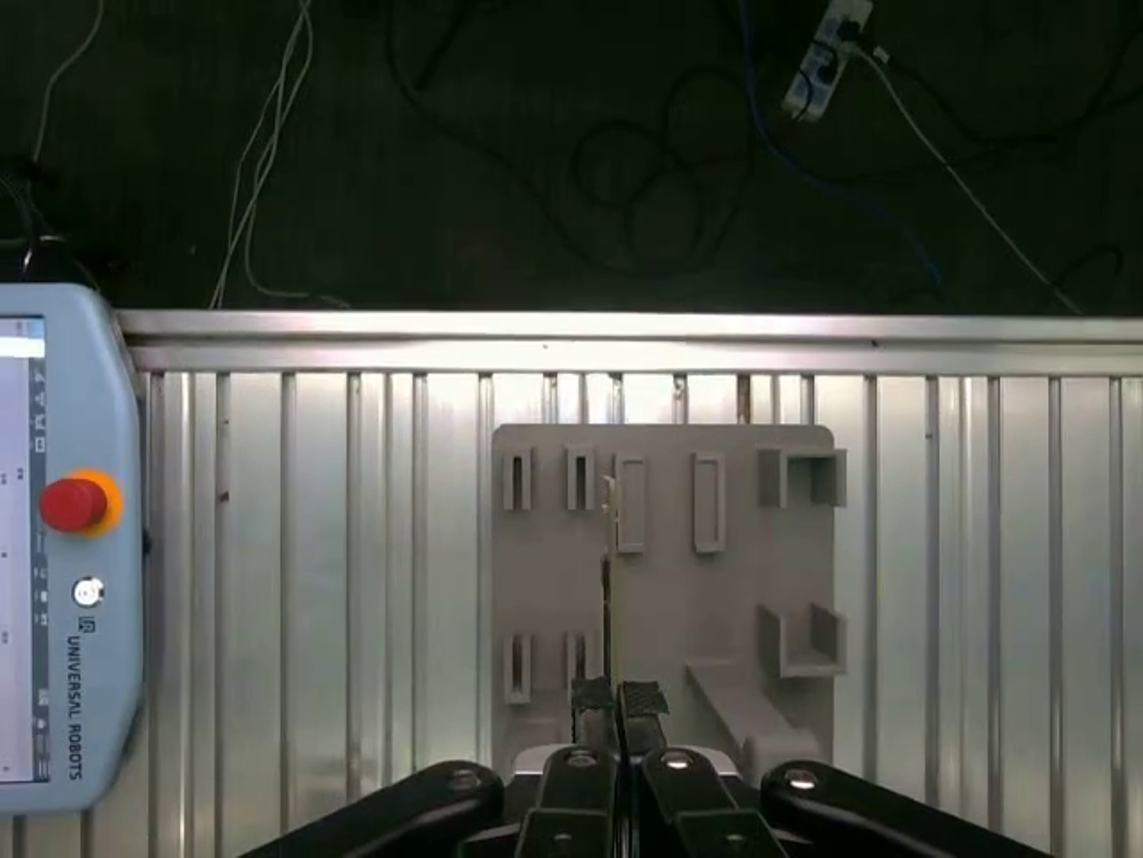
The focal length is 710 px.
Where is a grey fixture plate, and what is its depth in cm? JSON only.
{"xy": [715, 606], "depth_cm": 42.6}
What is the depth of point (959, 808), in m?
0.436
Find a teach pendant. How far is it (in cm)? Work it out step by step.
Position in the image: (63, 537)
Edge pixels: (72, 285), (72, 810)
Size in pixels = 810 - 285 = 525 px
Physical size ≈ 29.3 cm
Distance = focal length × physical size / size in pixels = 710 × 29.3 / 525 = 39.6 cm
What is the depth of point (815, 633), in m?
0.418
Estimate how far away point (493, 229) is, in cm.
125.5
